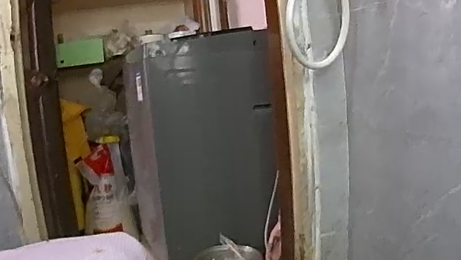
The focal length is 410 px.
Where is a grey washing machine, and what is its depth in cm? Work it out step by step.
Pixel: (197, 95)
Edge pixels: (195, 36), (208, 246)
Span in the image = √((208 - 195)² + (246 - 36)²) = 210 px
True span ≈ 72.1 cm
Depth = focal length × true span / span in the image = 410 × 72.1 / 210 = 140.8 cm
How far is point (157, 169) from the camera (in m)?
1.326
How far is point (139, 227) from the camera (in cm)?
190.8
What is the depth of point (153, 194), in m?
1.452
